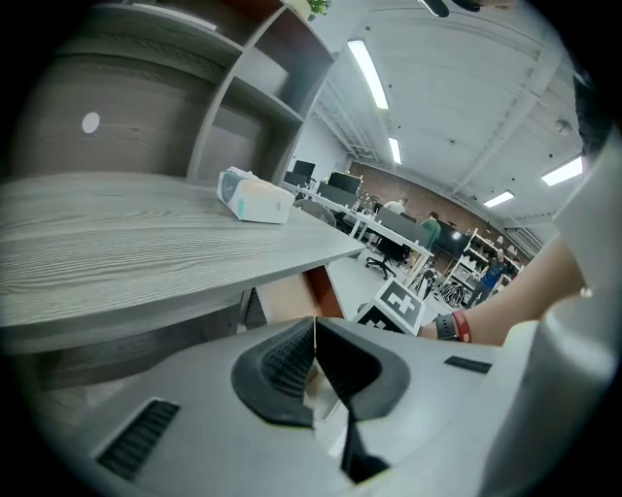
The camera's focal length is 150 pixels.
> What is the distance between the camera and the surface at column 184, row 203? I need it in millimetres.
around 163 mm
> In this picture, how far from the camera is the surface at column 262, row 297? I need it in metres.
around 0.182 m
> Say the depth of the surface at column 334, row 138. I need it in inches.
around 150.4 in
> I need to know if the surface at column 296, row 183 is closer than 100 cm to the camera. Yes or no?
no
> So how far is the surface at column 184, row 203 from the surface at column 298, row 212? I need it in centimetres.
around 30.4 cm
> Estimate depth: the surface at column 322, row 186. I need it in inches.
around 102.9 in
